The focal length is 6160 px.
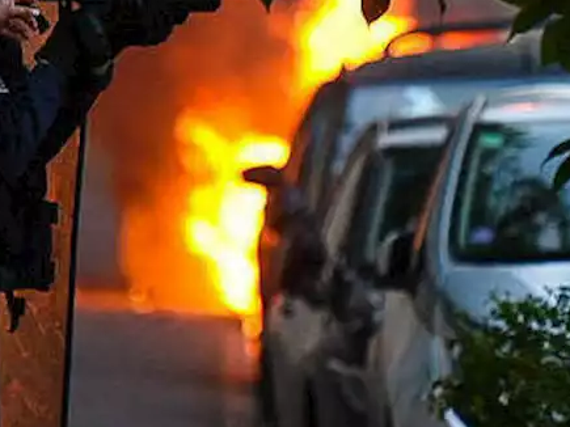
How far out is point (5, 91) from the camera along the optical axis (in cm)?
1216

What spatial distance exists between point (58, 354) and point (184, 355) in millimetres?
21851

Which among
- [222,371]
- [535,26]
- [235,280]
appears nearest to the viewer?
[535,26]

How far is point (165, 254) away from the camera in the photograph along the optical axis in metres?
49.0

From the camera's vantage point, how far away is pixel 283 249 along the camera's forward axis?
79.5 ft

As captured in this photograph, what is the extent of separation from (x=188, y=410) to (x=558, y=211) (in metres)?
13.2

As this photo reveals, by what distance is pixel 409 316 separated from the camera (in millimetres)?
16871

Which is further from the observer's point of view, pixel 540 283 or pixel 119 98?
pixel 119 98

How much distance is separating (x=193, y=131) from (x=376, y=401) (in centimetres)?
3125

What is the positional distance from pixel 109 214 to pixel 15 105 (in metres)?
37.1

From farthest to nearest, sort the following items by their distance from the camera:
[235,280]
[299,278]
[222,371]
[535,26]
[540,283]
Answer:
[235,280], [222,371], [299,278], [540,283], [535,26]

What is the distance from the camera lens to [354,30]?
4425 cm

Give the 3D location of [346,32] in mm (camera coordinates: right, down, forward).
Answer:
(460, -1356, 46061)

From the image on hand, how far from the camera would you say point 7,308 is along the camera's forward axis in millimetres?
14441

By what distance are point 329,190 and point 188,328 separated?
55.4ft

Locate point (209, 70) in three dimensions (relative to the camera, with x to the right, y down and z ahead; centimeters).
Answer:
(-59, -111, 4771)

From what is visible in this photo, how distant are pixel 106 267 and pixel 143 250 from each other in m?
0.32

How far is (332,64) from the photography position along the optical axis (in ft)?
159

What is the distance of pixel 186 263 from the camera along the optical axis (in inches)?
1938

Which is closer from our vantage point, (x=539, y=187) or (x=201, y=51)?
(x=539, y=187)

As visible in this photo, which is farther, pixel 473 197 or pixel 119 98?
pixel 119 98

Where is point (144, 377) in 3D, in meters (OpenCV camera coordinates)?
(-0.75, 0.88, 33.13)

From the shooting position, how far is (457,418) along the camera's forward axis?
1437 cm
